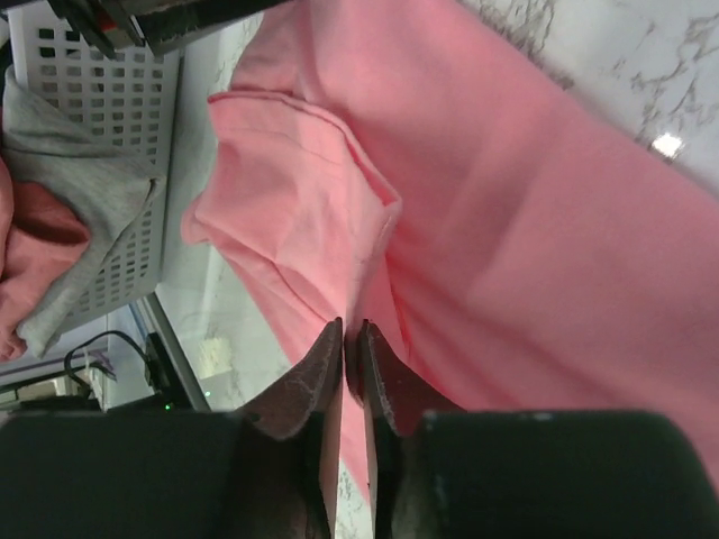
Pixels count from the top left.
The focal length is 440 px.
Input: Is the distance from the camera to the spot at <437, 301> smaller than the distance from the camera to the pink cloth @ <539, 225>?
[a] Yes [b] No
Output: b
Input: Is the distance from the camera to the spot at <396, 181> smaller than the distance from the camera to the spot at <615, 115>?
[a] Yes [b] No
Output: b
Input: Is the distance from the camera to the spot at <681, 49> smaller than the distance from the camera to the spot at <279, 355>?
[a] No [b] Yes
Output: b
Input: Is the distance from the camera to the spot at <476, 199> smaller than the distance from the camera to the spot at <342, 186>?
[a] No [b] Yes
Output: b
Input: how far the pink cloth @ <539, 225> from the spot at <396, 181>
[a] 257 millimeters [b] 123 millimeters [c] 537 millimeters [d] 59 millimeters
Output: d
